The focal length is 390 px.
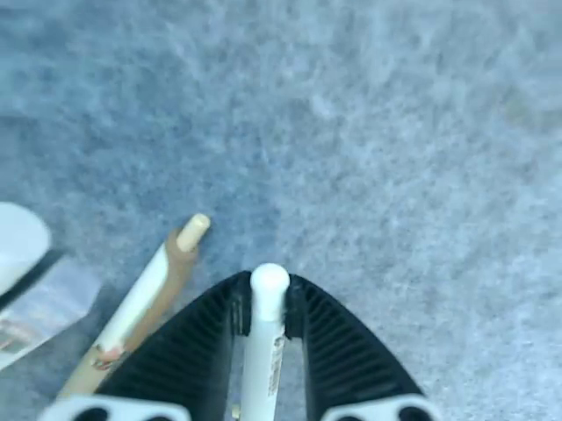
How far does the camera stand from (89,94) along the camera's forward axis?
0.098 meters

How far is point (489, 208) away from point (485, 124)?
0.028 metres

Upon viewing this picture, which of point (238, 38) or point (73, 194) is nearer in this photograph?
point (238, 38)

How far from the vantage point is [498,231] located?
125 millimetres

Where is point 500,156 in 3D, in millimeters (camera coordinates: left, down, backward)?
(-58, -15, -110)

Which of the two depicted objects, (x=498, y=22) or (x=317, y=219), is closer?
(x=498, y=22)

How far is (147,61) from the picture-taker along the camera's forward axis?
9.4 cm

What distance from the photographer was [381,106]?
102 mm

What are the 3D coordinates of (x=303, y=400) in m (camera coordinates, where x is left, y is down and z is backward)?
(-0.006, 0.084, -0.177)

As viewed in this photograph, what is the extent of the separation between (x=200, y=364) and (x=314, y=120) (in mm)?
65

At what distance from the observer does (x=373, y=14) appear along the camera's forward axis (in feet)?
0.292

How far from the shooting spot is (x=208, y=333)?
98 mm

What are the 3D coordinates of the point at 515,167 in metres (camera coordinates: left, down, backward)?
(-0.064, -0.012, -0.113)

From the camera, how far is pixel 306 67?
9.5 centimetres

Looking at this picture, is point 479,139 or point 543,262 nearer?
point 479,139

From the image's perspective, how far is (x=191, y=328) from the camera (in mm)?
99

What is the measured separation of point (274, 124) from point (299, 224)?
34mm

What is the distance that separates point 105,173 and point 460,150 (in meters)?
0.099

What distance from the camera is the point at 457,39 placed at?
0.304ft

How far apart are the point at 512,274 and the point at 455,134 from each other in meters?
0.060

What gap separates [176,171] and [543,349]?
15.6 cm
